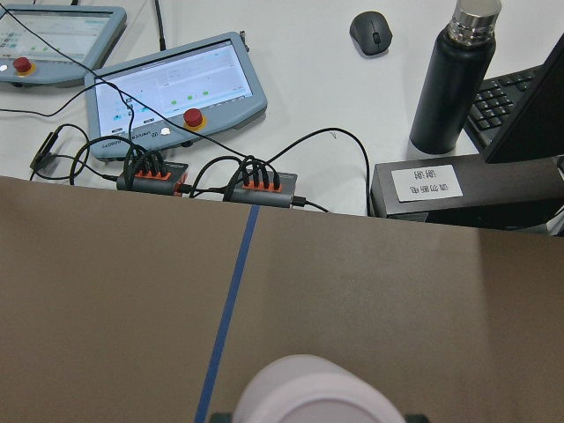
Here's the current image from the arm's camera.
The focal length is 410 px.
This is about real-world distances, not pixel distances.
Operator: What's the as-the-crow-flies distance from point <177, 399> to point <227, 178>?
Robot: roughly 34.0 cm
Operator: How much distance separates the camera from point <390, 140>?
Robot: roughly 65.2 cm
Operator: For this photo, is point <235, 292> or point <227, 178> closer to the camera?
Robot: point <235, 292>
Operator: Judging by depth only, is point <389, 79> nearer to the viewer than point <197, 332>? Return a boolean.
Robot: false
Operator: How far does point <177, 399> lie from the point of view of this shot?
Robot: roughly 38.2 cm
Operator: Could you tell me how far apart point <389, 79> and point <235, 292> really are?
Robot: roughly 49.2 cm
Operator: distance point <197, 332> and point <356, 200>
Robot: roughly 30.3 cm
